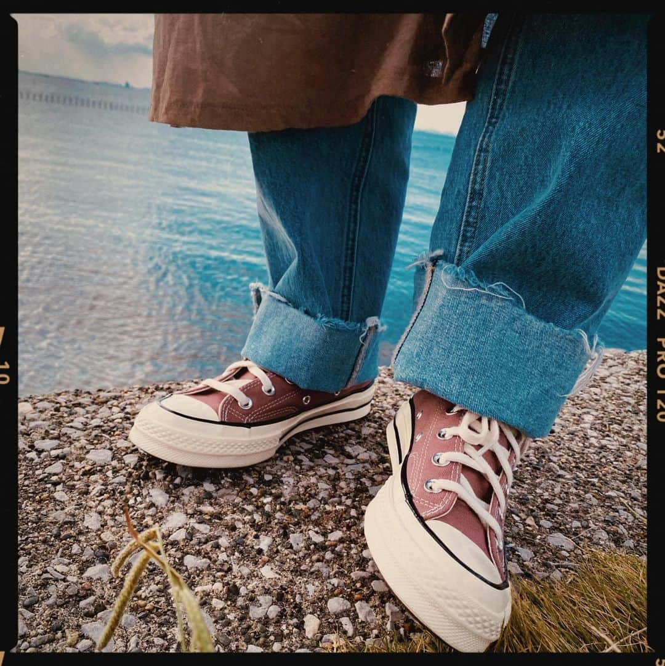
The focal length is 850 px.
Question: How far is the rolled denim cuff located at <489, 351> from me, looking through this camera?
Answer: The depth is 79.7 cm.

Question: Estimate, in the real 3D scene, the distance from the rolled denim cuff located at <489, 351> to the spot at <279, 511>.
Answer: approx 29.3 cm

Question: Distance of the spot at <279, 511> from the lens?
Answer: The depth is 91.2 cm.

